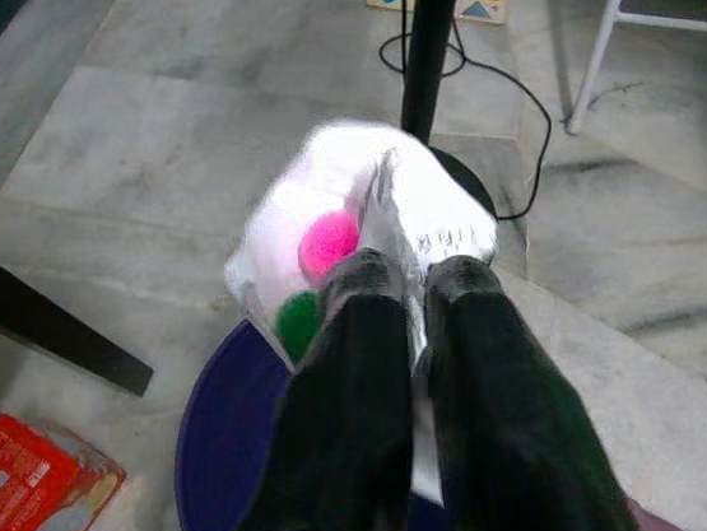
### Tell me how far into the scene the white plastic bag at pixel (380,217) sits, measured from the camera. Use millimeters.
~129 millimeters

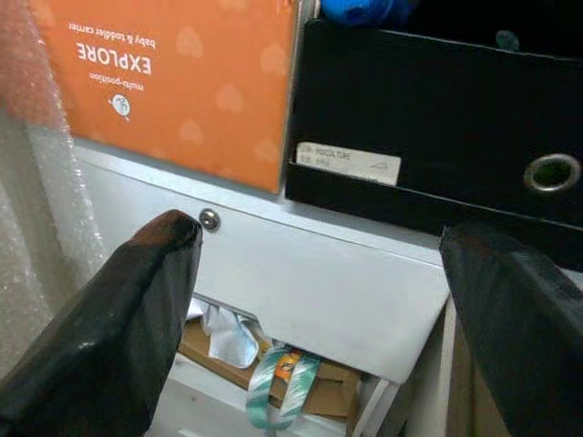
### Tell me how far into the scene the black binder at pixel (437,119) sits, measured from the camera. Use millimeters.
~212 millimeters

